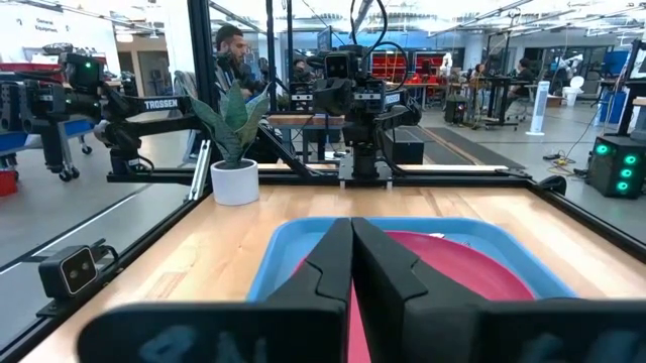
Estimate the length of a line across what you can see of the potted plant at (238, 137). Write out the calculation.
Physical span: about 22.6 cm
Endpoints: (227, 93), (254, 200)
Apparent span = sqrt((254 - 227)^2 + (200 - 93)^2) = 110 px
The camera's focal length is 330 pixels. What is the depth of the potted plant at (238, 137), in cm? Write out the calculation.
Depth = focal length * physical span / apparent span = 330 * 22.6 / 110 = 67.8 cm
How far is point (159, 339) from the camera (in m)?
0.035
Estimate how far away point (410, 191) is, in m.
0.742
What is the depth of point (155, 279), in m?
0.424
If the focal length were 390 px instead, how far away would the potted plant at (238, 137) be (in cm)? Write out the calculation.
Depth = focal length * physical span / apparent span = 390 * 22.6 / 110 = 80.1 cm
